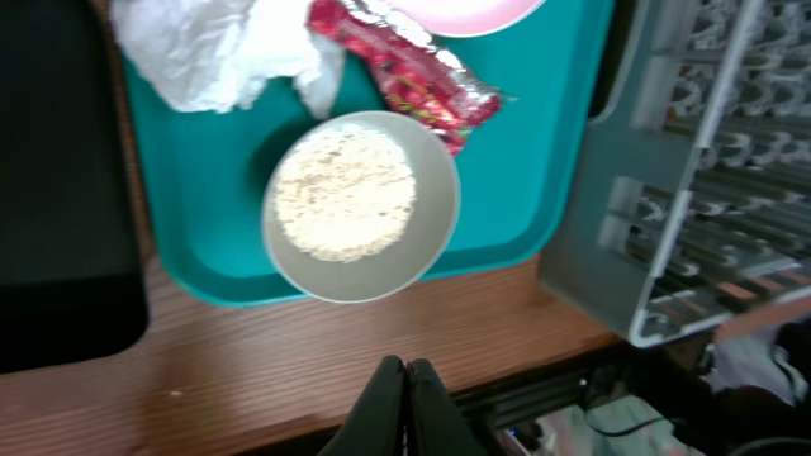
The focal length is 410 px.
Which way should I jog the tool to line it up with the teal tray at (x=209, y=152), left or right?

Left.

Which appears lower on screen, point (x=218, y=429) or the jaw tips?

Point (x=218, y=429).

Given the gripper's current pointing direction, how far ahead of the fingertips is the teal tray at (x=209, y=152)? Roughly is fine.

Approximately 16 cm.

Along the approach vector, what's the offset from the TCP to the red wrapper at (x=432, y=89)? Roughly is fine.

Approximately 19 cm.

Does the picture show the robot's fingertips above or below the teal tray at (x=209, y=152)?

Below.

